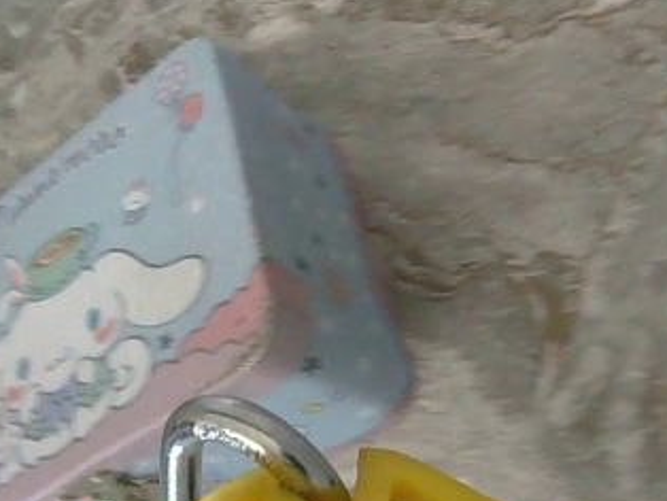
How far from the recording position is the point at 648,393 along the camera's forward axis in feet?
0.745

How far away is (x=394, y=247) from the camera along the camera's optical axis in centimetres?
29.7

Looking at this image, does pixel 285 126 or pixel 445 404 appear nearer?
pixel 445 404

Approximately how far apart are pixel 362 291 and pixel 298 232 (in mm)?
32

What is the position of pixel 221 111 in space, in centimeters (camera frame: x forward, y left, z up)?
(25.9, 3.5, 4.4)

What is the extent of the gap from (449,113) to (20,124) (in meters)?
0.309

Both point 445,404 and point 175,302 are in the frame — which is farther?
point 445,404

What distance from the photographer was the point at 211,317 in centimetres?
22.9

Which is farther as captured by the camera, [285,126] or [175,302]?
[285,126]

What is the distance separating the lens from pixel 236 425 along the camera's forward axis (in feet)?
0.296

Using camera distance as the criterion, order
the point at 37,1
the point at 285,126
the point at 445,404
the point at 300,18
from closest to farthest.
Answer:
the point at 445,404 → the point at 285,126 → the point at 300,18 → the point at 37,1

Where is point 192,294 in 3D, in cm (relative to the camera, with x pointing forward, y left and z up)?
(23.6, 4.0, -1.2)

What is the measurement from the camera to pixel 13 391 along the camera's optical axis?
10.71 inches

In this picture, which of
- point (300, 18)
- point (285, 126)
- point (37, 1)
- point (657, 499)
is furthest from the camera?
point (37, 1)

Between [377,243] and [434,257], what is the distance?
26 millimetres

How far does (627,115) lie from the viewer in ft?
0.853

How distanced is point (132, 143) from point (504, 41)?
13.9cm

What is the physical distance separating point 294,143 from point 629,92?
0.369 ft

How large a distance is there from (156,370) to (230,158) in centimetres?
6.5

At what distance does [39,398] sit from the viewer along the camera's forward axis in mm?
263

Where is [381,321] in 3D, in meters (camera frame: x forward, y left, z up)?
(0.272, -0.015, -0.023)

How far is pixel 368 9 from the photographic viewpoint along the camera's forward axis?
0.351 meters

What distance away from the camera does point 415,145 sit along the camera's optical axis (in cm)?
30.8
